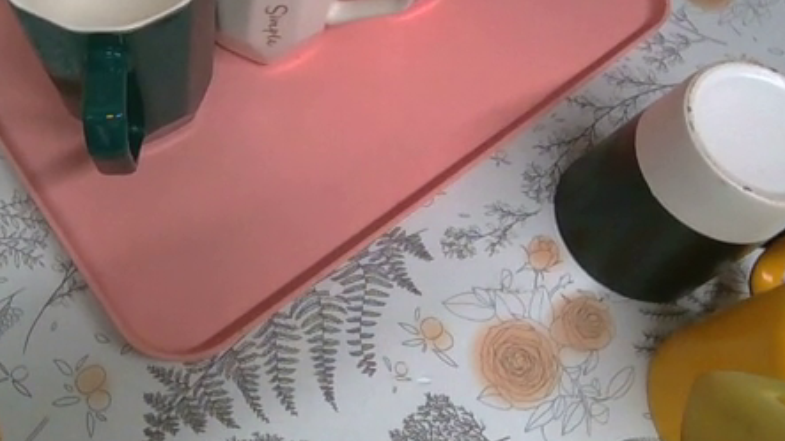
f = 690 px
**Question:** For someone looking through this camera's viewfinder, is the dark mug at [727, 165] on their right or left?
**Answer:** right

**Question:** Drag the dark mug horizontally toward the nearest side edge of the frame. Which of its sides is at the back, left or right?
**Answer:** left

